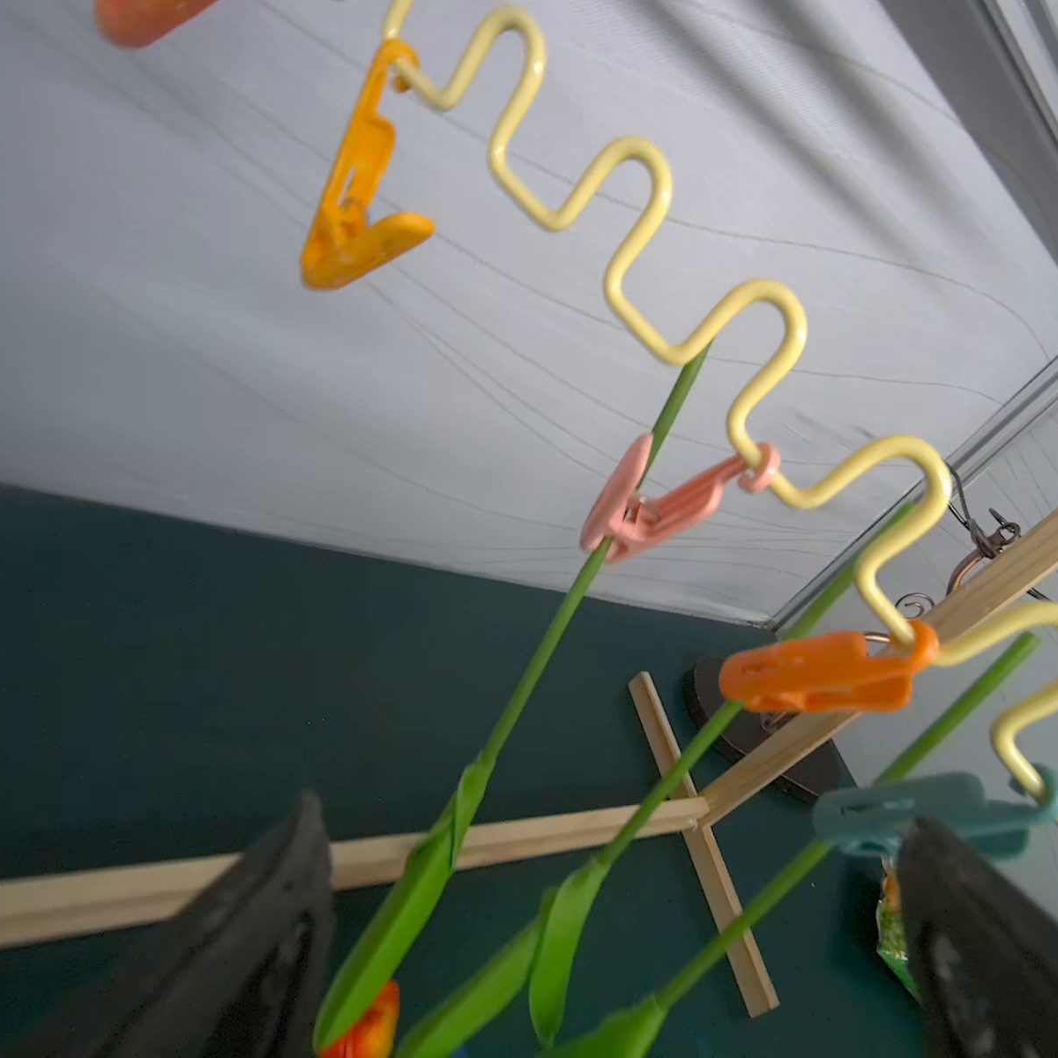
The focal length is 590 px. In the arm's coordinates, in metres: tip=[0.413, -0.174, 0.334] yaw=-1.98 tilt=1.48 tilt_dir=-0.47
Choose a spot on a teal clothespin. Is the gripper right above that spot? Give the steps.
Teal clothespin: pixel (928, 799)
Where the gripper would land: below the picture
Offset right in the picture ≈ 0.087 m
Offset up in the picture ≈ 0.033 m
Picture right, in the arm's axes = (cos(yaw), sin(yaw)) = (cos(-1.98), sin(-1.98)) = (-0.398, -0.917)
Picture up, in the arm's axes = (-sin(yaw), cos(yaw)) = (0.917, -0.398)
Move = offset right × picture right + offset up × picture up = 0.087 × (-0.398, -0.917) + 0.033 × (0.917, -0.398) = (-0.004, -0.093) m
Goal = tip + move = (0.413, -0.174) + (-0.004, -0.093) = (0.409, -0.267) m
Distance to move = √((-0.004)² + (-0.093)²) = 0.093 m
Lined up (within 0.02 m)? 0.093 ≥ 0.02, so no
